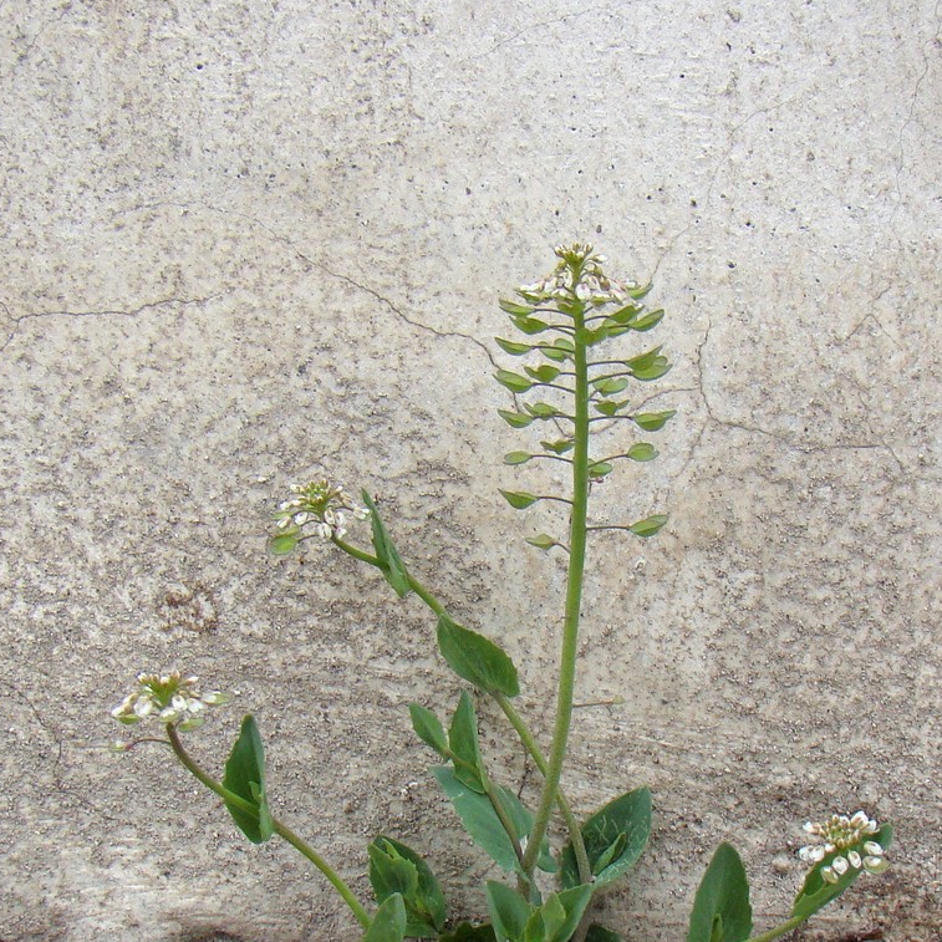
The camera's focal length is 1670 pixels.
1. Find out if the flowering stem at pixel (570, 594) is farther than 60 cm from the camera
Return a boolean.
false
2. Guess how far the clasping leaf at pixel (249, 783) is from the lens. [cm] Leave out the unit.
25.1
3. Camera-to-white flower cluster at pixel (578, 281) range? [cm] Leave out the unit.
23.8
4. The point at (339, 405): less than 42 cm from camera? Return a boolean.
true
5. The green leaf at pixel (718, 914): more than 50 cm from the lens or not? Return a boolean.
false
